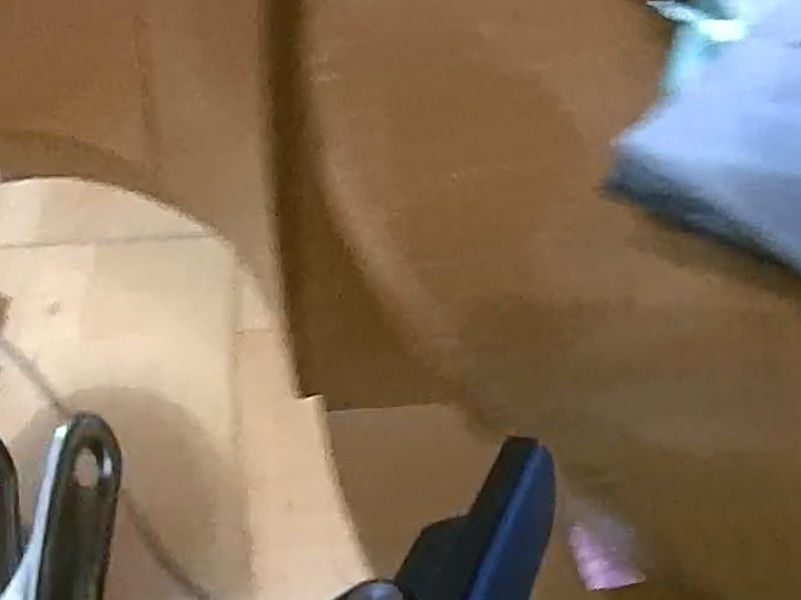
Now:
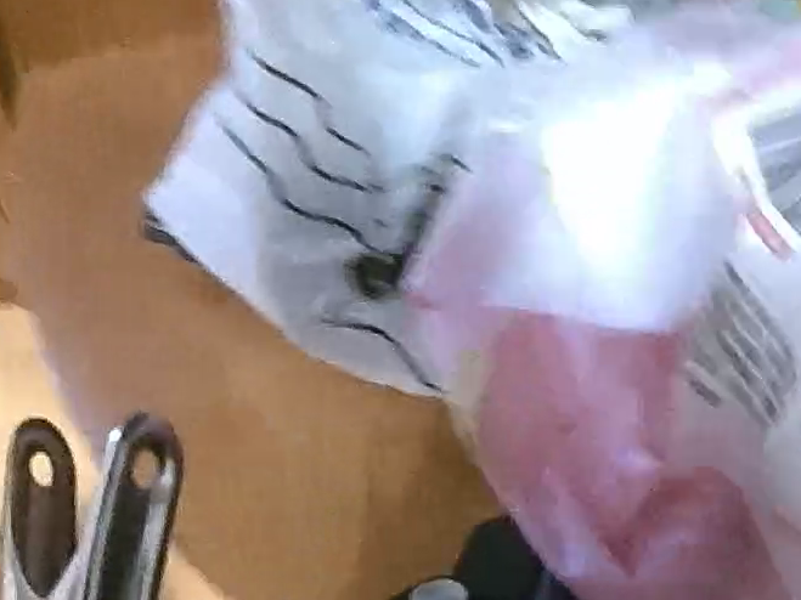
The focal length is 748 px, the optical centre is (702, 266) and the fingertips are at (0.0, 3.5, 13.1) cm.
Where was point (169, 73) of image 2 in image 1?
[460, 12]
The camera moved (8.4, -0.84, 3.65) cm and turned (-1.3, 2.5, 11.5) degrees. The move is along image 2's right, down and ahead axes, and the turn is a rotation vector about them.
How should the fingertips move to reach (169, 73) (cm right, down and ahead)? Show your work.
Same point in image 1: (460, 12)
Lens distortion: too large to triangulate
Depth by eye ≈ 21.5 cm
Right of the camera ≈ -19.4 cm
Down from the camera ≈ -7.0 cm
Offset = (right, down, depth) - fingertips = (-19.4, -7.0, 21.5) - (0.0, 3.5, 13.1) = (-19.4, -10.5, 8.4) cm
Between the fingers? no
